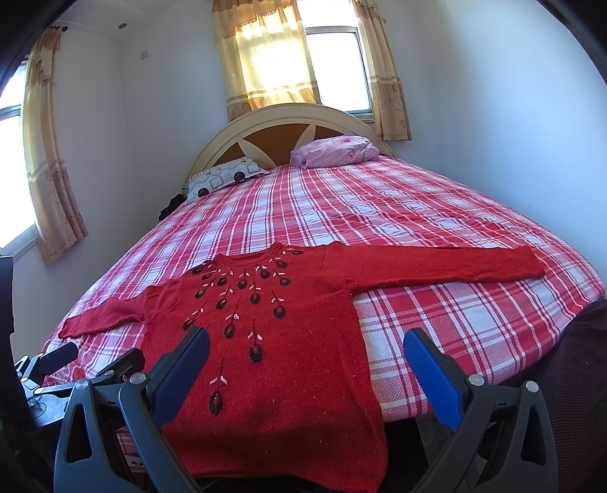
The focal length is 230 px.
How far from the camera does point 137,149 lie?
1.69 m

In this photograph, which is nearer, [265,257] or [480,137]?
[265,257]

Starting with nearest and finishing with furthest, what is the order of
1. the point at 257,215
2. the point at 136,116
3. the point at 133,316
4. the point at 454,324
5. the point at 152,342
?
the point at 454,324 → the point at 152,342 → the point at 133,316 → the point at 257,215 → the point at 136,116

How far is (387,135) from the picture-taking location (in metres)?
1.72

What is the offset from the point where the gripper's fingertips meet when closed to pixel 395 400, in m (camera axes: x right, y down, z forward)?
(0.100, 0.120, 0.084)

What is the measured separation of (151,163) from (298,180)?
1.65 m

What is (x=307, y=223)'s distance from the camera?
0.67 meters

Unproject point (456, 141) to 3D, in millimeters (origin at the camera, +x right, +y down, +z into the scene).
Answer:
(1346, -1062, 1546)

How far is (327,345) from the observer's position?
28.3 cm

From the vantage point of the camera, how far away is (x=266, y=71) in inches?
58.74

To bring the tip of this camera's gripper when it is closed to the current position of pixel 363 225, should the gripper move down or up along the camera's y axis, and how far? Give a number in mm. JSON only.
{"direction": "up", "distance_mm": 129}

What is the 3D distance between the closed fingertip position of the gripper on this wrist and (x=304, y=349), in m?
0.17

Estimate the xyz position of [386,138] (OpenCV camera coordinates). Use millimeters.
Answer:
(709, -1063, 1735)

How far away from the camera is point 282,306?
0.37 metres

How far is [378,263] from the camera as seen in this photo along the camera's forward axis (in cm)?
41.1

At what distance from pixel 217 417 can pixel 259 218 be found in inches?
25.90

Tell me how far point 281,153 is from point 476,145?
1655 millimetres

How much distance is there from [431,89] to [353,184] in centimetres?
172.5

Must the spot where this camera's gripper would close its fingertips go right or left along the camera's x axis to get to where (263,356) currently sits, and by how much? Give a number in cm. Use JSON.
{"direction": "left", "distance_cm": 5.6}

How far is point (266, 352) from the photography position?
0.29 meters

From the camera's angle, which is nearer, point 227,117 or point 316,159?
point 316,159

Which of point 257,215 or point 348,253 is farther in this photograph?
point 257,215

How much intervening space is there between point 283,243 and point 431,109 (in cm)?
215.0

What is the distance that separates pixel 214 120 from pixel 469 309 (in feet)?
7.19

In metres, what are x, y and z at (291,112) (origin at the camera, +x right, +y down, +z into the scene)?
(-0.113, -1.242, 1.669)

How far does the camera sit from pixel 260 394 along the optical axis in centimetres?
24.3

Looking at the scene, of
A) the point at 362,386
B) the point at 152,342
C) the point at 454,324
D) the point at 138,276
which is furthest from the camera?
the point at 138,276
